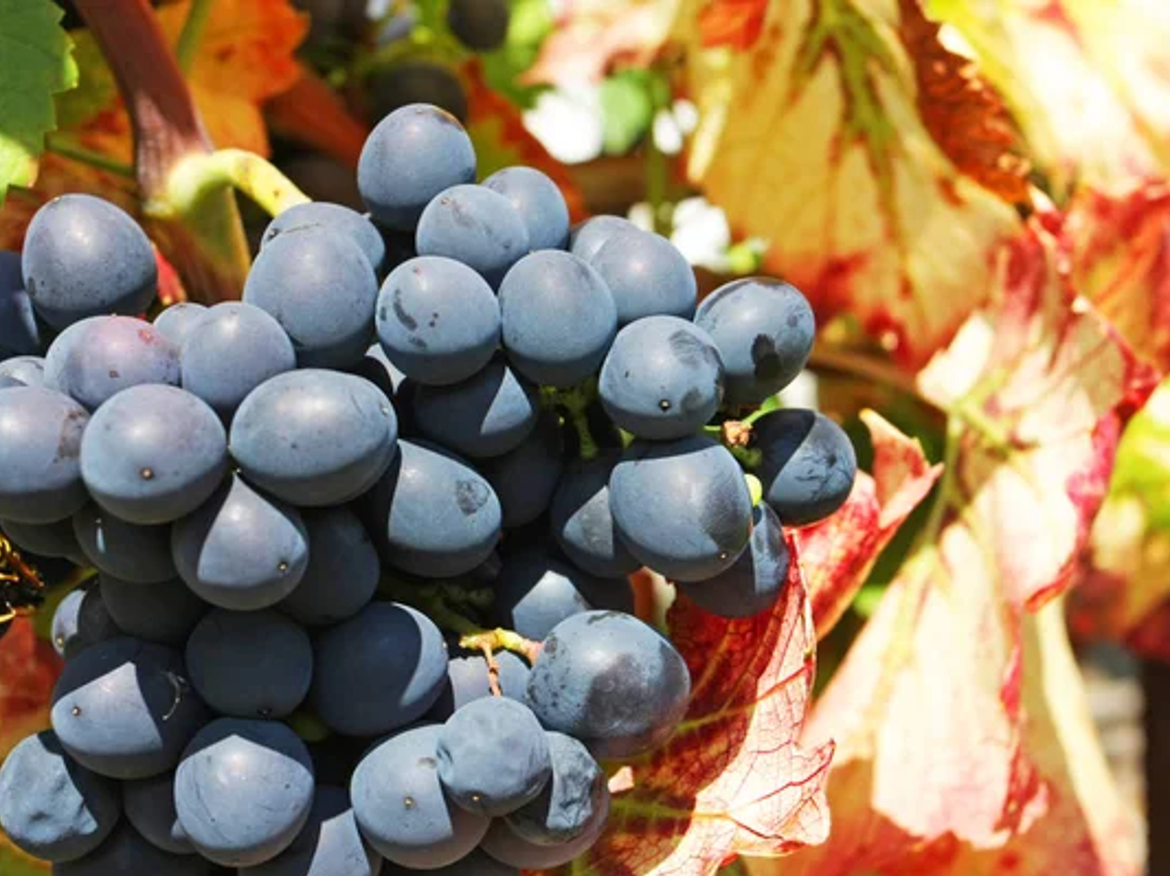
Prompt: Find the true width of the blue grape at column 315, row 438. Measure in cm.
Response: 1.5 cm

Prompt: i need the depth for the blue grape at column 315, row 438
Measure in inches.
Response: 9.6 in

